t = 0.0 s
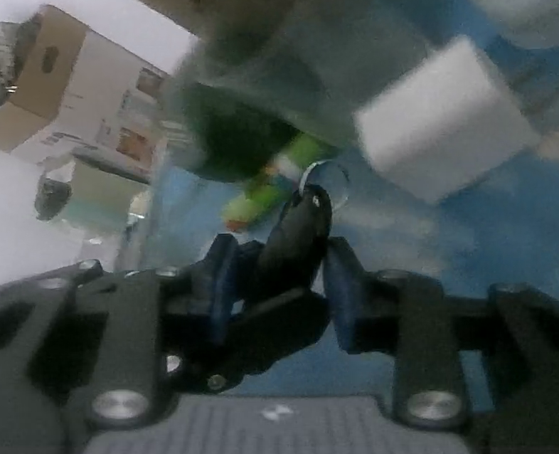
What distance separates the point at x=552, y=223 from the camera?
0.170 m

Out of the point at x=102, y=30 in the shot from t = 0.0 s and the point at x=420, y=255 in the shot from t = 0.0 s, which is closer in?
the point at x=420, y=255 in the shot from t = 0.0 s

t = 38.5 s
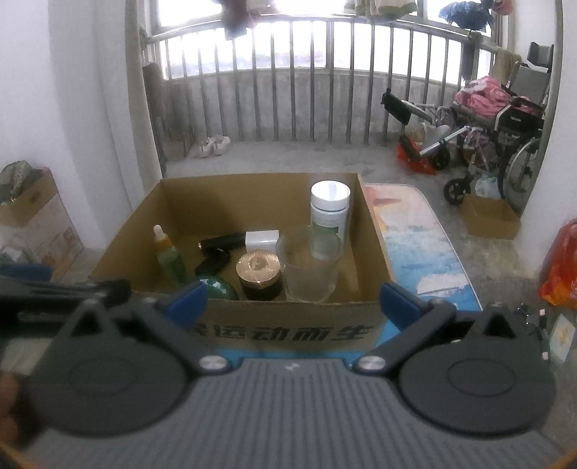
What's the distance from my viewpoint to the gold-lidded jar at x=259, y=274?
0.323 m

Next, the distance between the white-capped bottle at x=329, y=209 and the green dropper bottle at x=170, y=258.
0.224 m

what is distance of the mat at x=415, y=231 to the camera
0.453 m

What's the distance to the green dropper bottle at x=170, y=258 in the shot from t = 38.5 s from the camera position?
0.343 m

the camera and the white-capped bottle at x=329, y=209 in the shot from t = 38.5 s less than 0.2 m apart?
no

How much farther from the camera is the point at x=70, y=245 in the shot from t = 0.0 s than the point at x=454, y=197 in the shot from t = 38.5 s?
0.437 m

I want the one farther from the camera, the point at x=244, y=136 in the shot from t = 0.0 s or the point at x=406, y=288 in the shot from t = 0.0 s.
the point at x=244, y=136 in the shot from t = 0.0 s

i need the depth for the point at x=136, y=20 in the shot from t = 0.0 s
1.341 m

